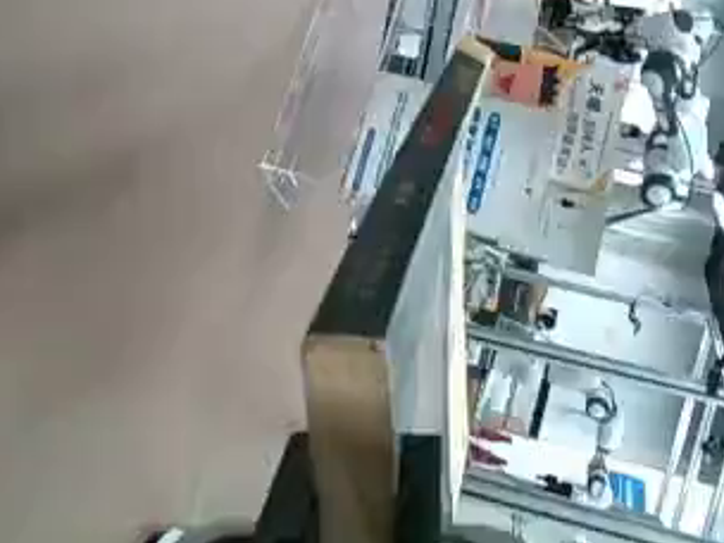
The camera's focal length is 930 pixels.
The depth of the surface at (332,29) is 47.5 inches.
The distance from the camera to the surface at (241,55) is 36.8 inches.
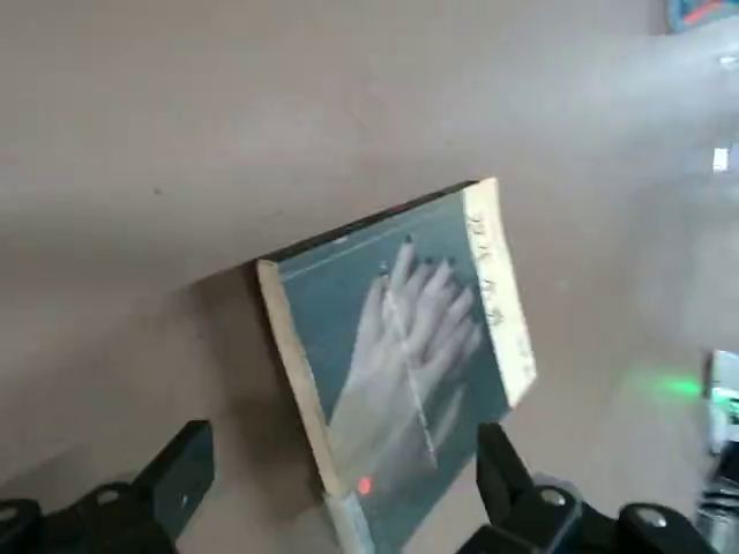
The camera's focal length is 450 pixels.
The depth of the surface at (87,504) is 3.7 inches.
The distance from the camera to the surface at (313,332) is 7.5 inches.
